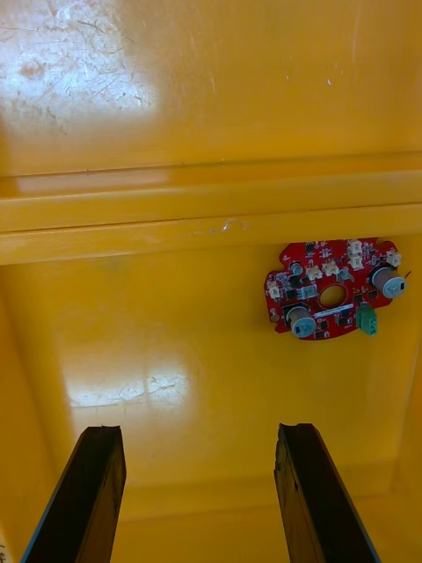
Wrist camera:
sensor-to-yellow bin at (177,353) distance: 10 inches
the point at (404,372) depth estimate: 11 inches
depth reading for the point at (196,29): 7 inches
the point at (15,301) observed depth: 9 inches
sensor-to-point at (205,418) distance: 11 inches
